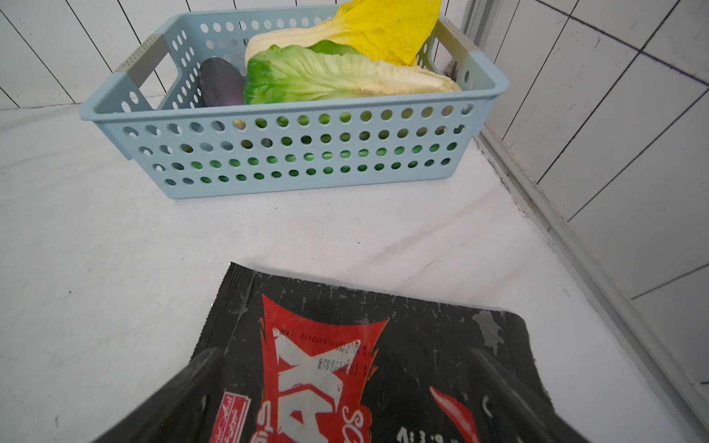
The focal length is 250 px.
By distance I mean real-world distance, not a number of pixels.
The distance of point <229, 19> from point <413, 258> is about 32.6 cm.
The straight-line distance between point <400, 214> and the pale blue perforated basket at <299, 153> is 9.7 cm.
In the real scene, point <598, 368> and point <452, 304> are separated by 8.1 cm, point to point.
